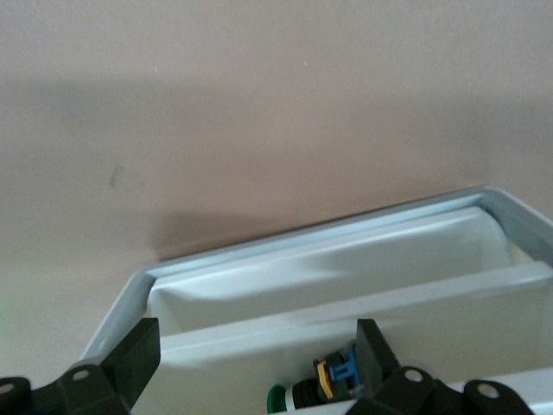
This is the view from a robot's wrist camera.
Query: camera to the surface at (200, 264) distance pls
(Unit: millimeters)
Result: Approx. 261 millimeters.
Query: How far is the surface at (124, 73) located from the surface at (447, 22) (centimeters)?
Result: Approx. 19.7 centimeters.
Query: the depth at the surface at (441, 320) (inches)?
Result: Approx. 7.2 inches.
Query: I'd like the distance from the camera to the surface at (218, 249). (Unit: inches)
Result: Approx. 10.7 inches.
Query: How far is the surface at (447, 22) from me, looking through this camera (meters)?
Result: Approx. 0.193 meters.
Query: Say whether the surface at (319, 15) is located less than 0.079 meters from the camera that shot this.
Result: No.
